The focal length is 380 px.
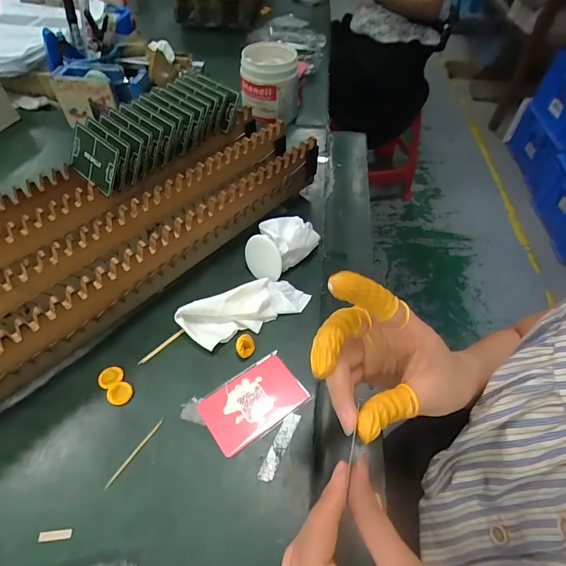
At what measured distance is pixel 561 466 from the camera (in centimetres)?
24.1

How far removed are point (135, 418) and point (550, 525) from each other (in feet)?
1.016

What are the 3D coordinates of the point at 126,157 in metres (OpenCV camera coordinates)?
(-0.162, -0.129, 0.389)

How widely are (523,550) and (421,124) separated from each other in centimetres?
187.2

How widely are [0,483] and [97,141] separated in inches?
12.55

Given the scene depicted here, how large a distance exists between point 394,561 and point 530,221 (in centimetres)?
170.1

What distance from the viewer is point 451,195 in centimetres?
170.2

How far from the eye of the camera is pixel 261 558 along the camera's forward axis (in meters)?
0.268

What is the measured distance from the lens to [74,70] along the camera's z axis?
53.9 centimetres

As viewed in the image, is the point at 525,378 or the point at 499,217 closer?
the point at 525,378

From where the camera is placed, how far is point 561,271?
4.610 feet

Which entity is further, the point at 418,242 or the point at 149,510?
the point at 418,242

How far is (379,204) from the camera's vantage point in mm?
1618

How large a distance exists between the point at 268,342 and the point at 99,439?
0.544 ft

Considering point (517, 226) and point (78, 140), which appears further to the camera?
point (517, 226)

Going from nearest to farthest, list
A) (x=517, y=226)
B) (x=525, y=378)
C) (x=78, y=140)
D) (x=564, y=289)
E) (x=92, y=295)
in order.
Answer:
1. (x=525, y=378)
2. (x=92, y=295)
3. (x=78, y=140)
4. (x=564, y=289)
5. (x=517, y=226)

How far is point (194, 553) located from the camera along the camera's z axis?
0.883ft

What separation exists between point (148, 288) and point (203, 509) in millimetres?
199

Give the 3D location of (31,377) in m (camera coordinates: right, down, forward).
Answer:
(-0.213, 0.080, 0.320)

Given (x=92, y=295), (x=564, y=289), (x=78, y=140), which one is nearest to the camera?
(x=92, y=295)

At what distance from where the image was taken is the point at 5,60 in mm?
598

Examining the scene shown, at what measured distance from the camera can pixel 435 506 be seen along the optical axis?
304mm

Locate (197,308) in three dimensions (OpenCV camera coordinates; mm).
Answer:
(-84, 24, 367)
